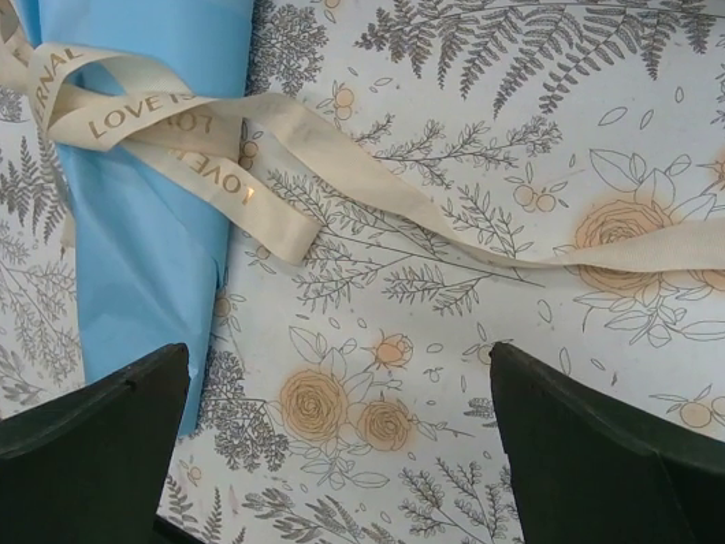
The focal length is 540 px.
**Question:** In the actual world, the spot at [93, 197] is how far from the spot at [324, 436]?
**Answer:** Straight line: 169 mm.

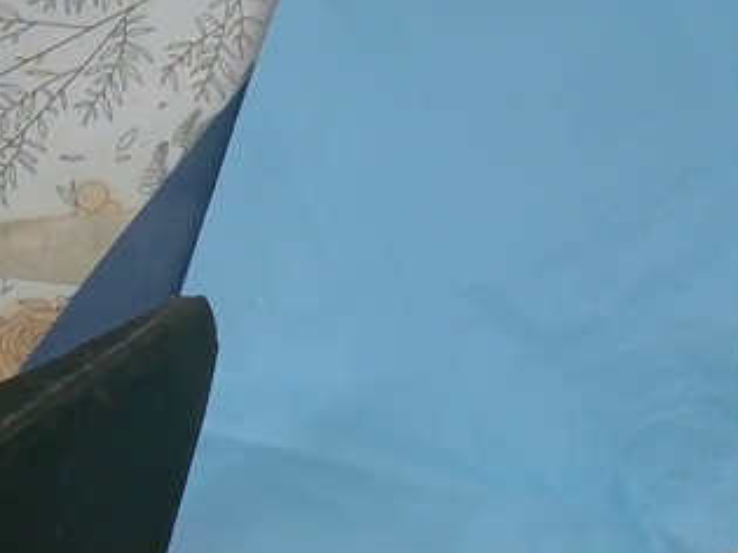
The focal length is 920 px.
**Question:** In the actual world, the spot at [120, 390] is how far from the spot at [591, 369]?
**Answer:** Straight line: 256 mm.

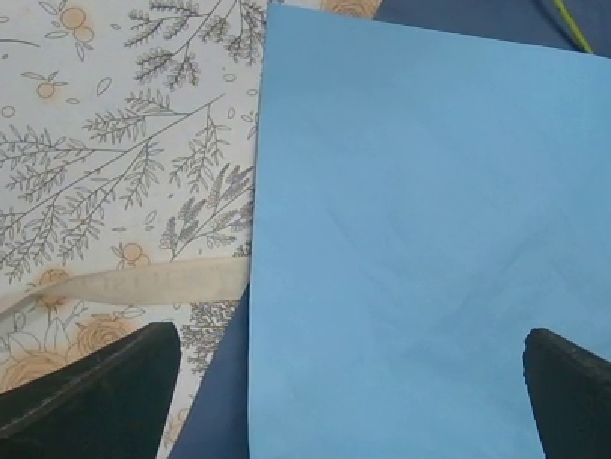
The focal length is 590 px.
**Question:** In the actual world, the spot at [525, 91] is how far from the spot at [150, 165]?
**Answer:** Straight line: 238 mm.

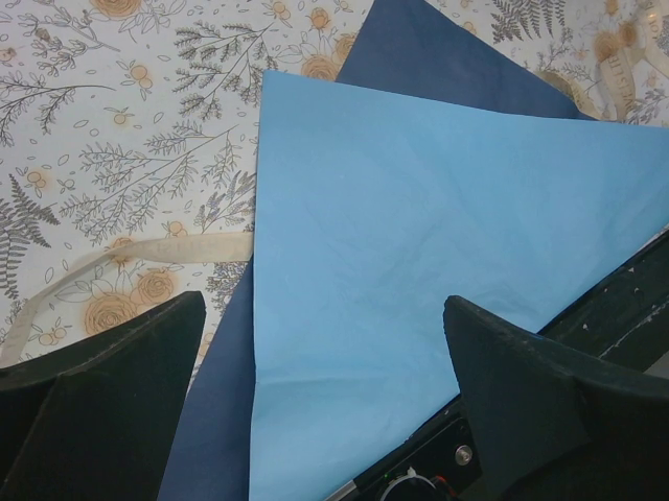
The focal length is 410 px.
**Question:** In the actual world, the spot at [491, 467] is how far from the spot at [198, 234]?
**Answer:** Straight line: 293 mm.

